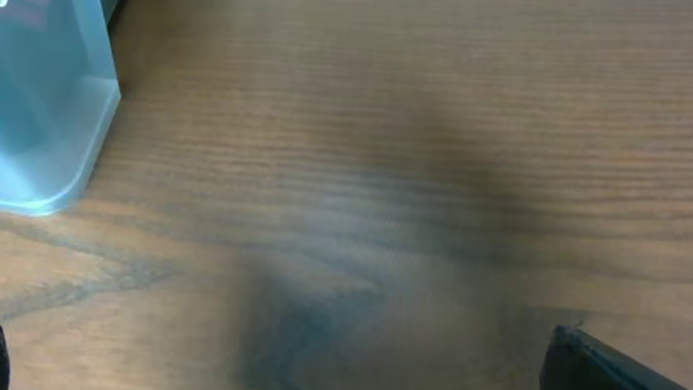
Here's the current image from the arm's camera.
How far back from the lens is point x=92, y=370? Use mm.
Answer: 187 mm.
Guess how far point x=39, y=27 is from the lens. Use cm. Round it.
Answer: 17 cm.
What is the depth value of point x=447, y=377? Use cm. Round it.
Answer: 20 cm.
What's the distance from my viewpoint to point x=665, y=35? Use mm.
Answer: 292 mm.
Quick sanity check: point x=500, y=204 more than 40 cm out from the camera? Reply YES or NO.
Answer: NO.
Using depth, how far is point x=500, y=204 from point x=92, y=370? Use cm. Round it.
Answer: 17 cm.
